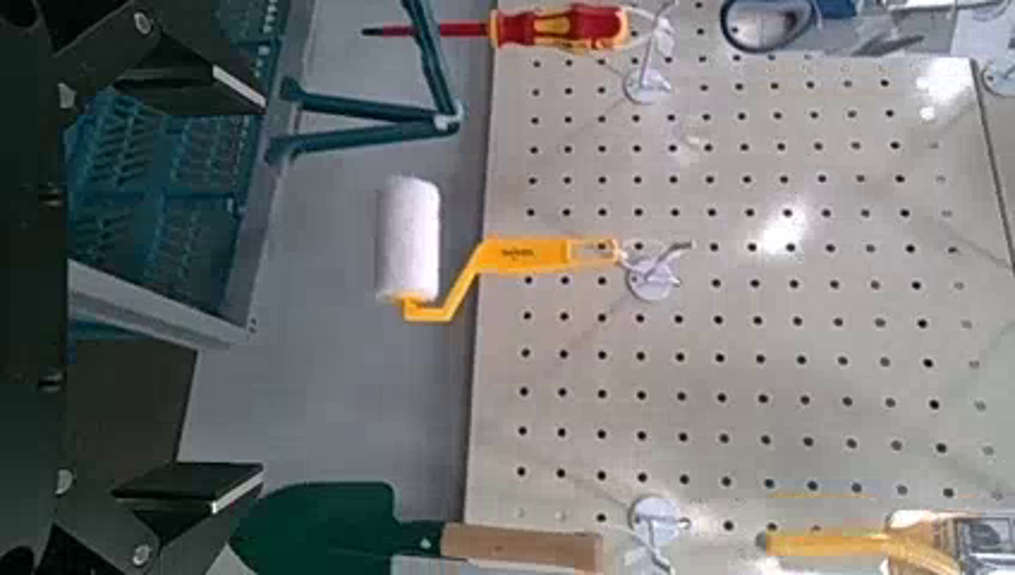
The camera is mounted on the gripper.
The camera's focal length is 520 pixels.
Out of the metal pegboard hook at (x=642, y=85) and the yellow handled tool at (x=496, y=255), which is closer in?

the yellow handled tool

